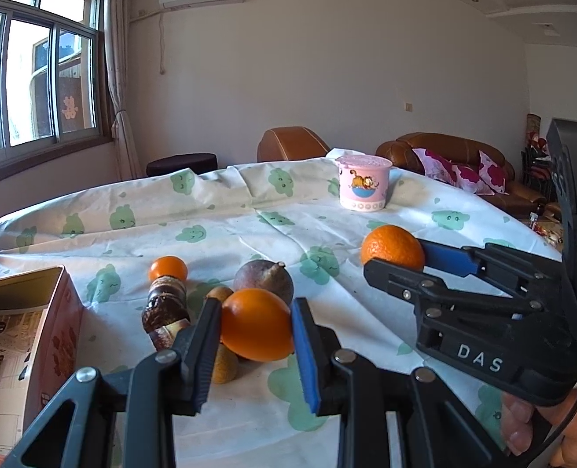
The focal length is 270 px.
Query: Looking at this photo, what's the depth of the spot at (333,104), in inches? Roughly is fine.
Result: Roughly 93 in.
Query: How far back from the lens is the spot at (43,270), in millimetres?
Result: Its depth is about 179 mm.
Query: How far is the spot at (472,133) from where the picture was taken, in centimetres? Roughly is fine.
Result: The camera is 267 cm from the spot at (472,133).
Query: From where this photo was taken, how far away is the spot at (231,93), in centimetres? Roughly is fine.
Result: Around 220 cm.
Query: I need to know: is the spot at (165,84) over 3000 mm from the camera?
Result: No
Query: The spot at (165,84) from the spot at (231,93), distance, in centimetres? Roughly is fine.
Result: My estimate is 65 cm.
